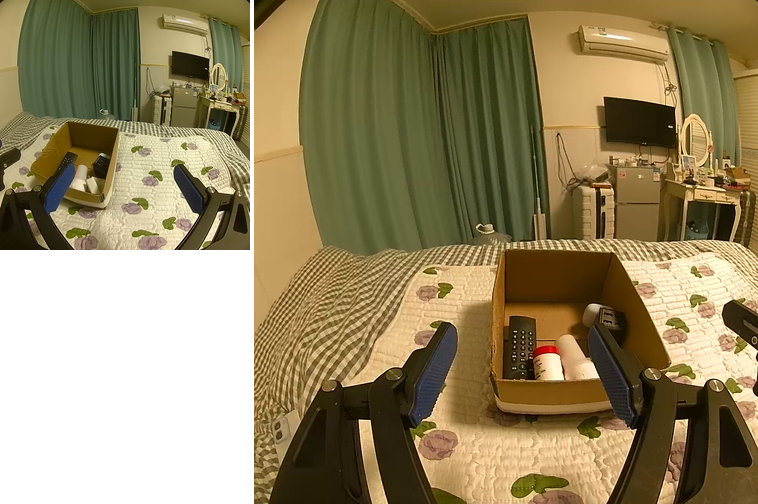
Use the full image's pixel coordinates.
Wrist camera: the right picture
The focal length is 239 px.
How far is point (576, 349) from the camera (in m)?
0.294
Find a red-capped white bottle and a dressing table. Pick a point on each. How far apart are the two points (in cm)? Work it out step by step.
Red-capped white bottle: pixel (547, 363), depth ≈ 27.0 cm
Dressing table: pixel (705, 198), depth ≈ 147.8 cm
Offset in the image plane ≈ 163.7 cm
Depth offset = 147.8 - 27.0 = 120.8 cm
Straight-line distance = √(offset in the image plane² + depth offset²) = √(163.7² + 120.8²) = 203.4 cm
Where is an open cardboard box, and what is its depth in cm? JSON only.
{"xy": [641, 310], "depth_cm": 27.0}
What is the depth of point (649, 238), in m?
1.807
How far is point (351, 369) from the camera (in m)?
0.253
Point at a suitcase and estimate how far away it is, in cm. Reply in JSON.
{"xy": [593, 211], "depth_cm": 171.5}
